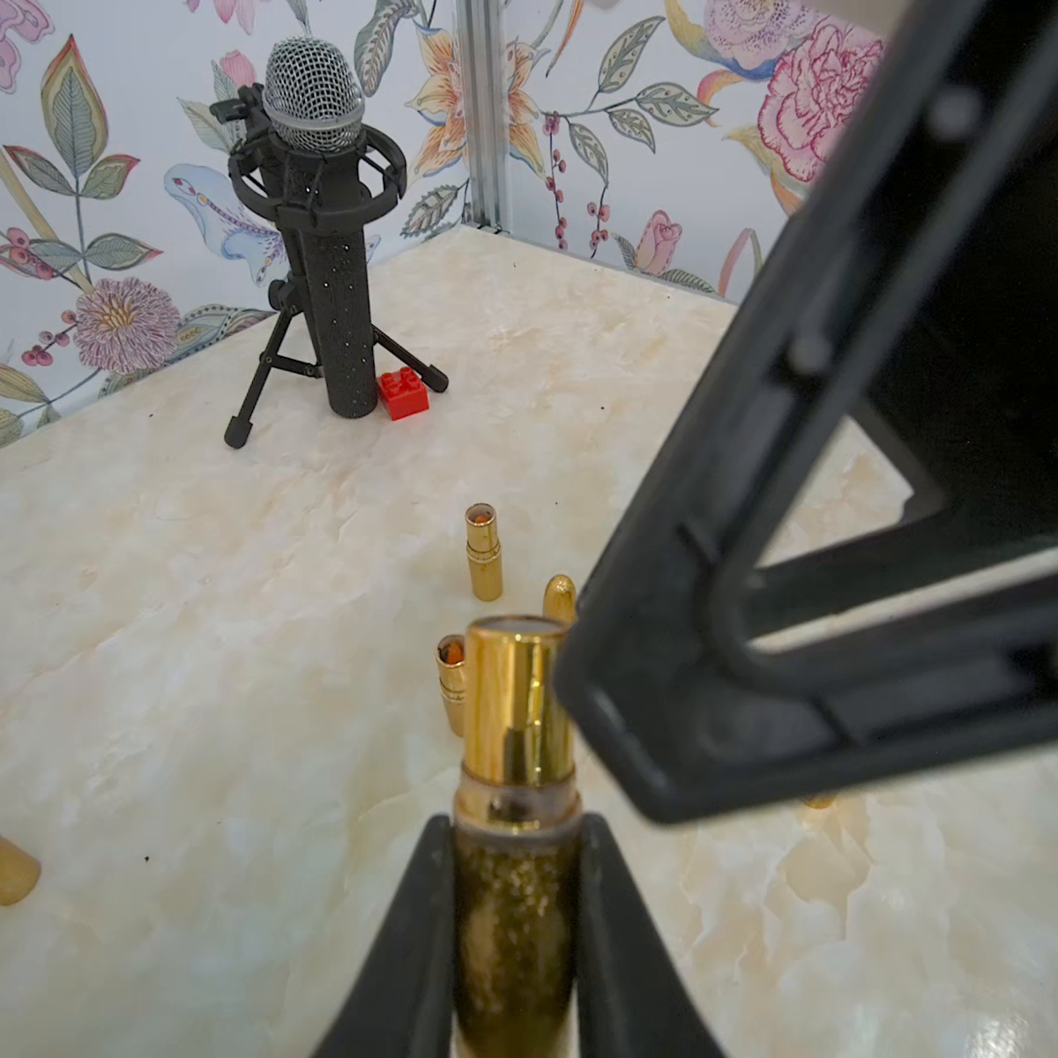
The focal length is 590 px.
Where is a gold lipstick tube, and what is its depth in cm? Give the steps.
Position in the image: (536, 938)
Edge pixels: (453, 837), (577, 837)
Span in pixels = 577 − 453 = 124 px
Real span ≈ 1.7 cm
Distance from the camera = focal length × real span / span in pixels = 590 × 1.7 / 124 = 8.1 cm
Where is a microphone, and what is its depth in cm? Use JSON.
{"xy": [301, 156], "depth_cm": 31.8}
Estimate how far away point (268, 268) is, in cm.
62.4
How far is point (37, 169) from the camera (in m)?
0.451
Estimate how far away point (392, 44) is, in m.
0.631
